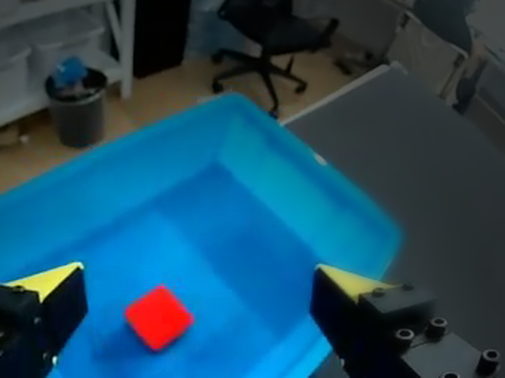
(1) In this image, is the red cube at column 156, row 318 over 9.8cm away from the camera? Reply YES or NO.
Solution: YES
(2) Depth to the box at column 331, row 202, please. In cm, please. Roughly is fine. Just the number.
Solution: 22
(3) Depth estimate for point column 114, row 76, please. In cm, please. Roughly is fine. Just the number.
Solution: 124
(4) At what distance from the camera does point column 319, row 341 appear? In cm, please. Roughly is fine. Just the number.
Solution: 14
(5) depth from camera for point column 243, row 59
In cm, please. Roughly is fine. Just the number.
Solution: 173
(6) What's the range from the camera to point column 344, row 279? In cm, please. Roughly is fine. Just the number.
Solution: 9
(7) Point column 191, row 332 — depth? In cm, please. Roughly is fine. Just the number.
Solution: 19
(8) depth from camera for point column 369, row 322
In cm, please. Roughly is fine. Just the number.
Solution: 7
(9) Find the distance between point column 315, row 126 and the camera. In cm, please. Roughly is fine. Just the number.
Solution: 38
